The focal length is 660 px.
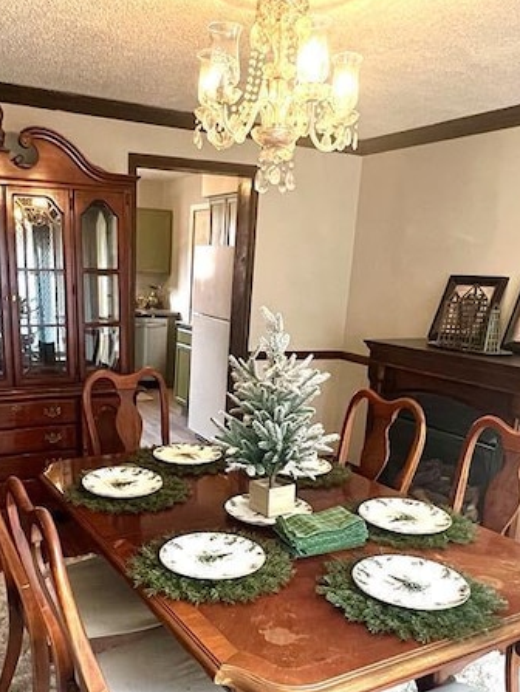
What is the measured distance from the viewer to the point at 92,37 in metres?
2.87

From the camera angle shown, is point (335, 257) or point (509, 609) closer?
point (509, 609)

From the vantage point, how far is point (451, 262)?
13.5ft

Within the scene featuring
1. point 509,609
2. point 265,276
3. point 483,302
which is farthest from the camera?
point 265,276

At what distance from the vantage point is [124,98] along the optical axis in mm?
3868

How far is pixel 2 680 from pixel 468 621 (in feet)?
5.03

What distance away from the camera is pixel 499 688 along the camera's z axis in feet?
7.42

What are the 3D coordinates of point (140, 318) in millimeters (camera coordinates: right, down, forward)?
(-1257, -256, 6948)

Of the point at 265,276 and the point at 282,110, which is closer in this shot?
the point at 282,110

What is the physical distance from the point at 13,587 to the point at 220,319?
326 centimetres

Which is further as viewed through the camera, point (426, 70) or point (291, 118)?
point (426, 70)

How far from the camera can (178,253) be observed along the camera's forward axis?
7288 millimetres

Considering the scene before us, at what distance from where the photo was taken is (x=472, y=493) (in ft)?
11.6

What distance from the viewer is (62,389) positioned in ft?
11.5

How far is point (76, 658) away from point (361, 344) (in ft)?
12.3

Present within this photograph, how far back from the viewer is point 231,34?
6.87 ft

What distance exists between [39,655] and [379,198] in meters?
3.73

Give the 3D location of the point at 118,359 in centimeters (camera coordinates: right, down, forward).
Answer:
(-81, 9, 378)

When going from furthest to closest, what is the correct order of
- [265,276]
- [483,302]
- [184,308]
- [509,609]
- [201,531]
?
[184,308]
[265,276]
[483,302]
[201,531]
[509,609]

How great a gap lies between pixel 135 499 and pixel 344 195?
334 centimetres

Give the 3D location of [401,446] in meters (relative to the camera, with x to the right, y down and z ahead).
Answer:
(0.84, 0.62, 3.97)

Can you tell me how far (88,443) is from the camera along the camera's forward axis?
109 inches

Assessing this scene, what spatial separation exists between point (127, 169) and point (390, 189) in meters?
1.69
